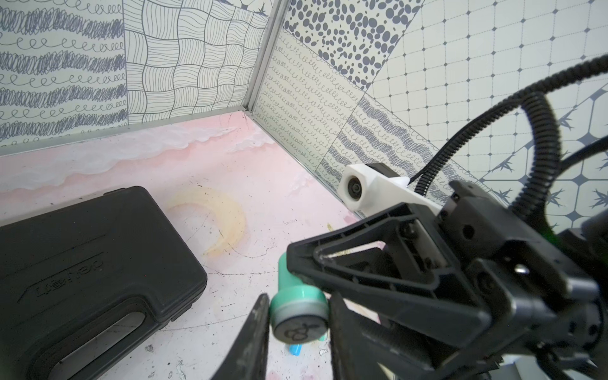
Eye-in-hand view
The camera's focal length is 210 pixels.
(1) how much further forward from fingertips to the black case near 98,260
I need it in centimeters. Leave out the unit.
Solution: 12.4
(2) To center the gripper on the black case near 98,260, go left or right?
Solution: left
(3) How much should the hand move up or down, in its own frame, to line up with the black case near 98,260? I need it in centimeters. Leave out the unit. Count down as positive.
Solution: 10.0
